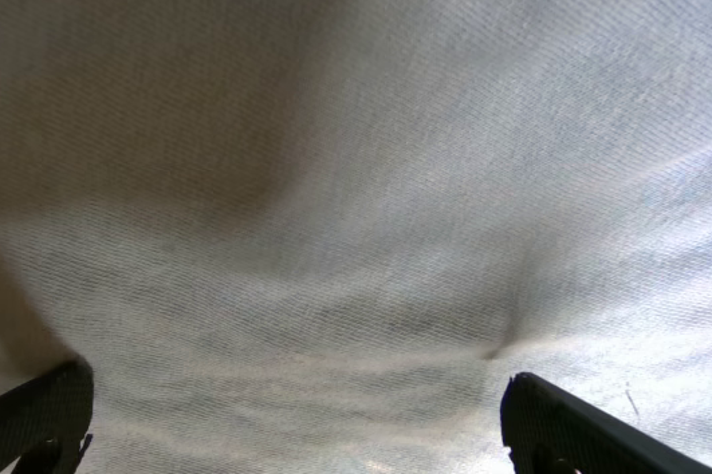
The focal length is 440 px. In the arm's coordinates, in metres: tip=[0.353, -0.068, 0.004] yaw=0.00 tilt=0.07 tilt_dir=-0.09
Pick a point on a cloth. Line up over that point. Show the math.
Cloth: pixel (330, 204)
Spot straight below the gripper: (294, 364)
Error right in the image: about 0.007 m
Error up in the image: about 0.041 m
Image right, in the arm's axes = (cos(yaw), sin(yaw)) = (cos(0.00), sin(0.00)) = (1.000, 0.000)
Image up, in the arm's axes = (-sin(yaw), cos(yaw)) = (0.000, 1.000)
Move = error right * image right + error up * image up = 0.007 * (1.000, 0.000) + 0.041 * (0.000, 1.000) = (0.007, 0.041) m
Target = tip + move = (0.353, -0.068) + (0.007, 0.041) = (0.360, -0.027) m
Length of the move = sqrt(0.007^2 + 0.041^2) = 0.042 m
Lined up before the move (within 0.02 m)? 0.042 >= 0.02, so no
